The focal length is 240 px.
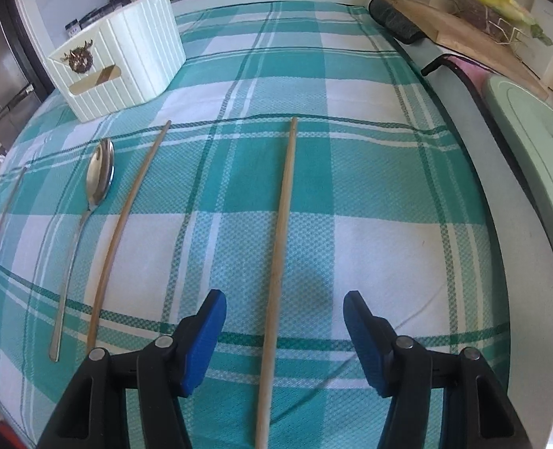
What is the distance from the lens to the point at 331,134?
18.2 centimetres

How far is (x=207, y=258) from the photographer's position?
144 mm

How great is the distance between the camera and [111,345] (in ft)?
0.39

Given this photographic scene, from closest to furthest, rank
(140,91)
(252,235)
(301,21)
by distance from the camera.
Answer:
(252,235) → (140,91) → (301,21)

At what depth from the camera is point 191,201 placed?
0.534 feet

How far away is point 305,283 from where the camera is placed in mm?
133

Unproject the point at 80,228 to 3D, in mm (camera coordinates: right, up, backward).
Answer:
(-171, -2, -161)

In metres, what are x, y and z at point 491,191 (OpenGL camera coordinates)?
(0.155, 0.025, -0.124)

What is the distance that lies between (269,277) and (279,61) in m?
0.26

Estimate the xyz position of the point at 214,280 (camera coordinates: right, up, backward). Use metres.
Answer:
(-0.037, -0.033, -0.138)

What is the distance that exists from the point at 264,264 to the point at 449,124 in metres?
0.21

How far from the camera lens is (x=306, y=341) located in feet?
0.39

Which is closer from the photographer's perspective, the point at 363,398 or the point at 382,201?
the point at 363,398

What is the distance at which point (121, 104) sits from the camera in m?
0.23

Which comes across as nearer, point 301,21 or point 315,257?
point 315,257

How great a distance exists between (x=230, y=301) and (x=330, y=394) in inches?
3.03

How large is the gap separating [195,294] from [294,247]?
6.6cm

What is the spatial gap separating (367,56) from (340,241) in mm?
266

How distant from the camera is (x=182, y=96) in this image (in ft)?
0.75

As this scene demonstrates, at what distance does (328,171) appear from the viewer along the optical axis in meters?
0.17

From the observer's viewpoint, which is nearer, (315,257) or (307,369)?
(307,369)

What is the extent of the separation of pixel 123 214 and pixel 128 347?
0.10 meters

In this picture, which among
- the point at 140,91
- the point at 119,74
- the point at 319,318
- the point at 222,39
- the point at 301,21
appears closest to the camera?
the point at 319,318
